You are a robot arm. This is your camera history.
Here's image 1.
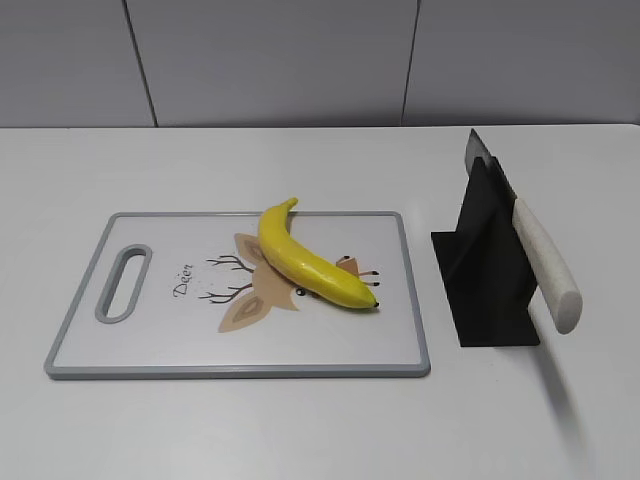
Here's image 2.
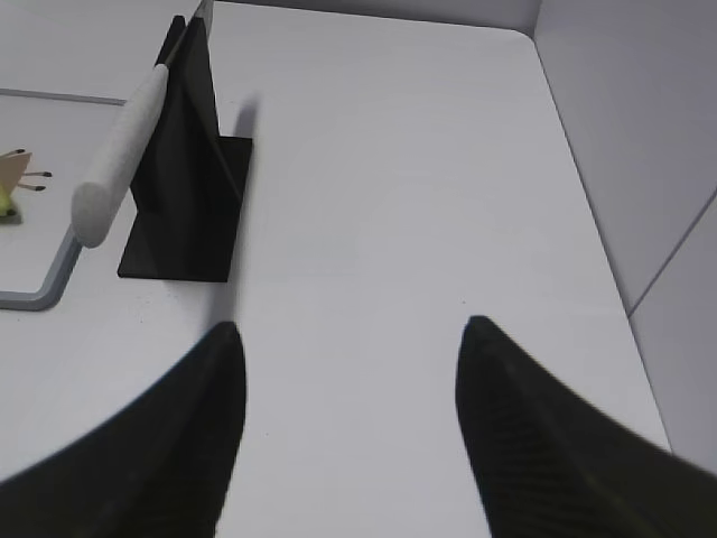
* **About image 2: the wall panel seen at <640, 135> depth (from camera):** 428 mm
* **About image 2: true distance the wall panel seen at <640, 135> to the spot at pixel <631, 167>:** 26 mm
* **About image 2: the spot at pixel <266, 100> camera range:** 544 mm
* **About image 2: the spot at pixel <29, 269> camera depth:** 396 mm
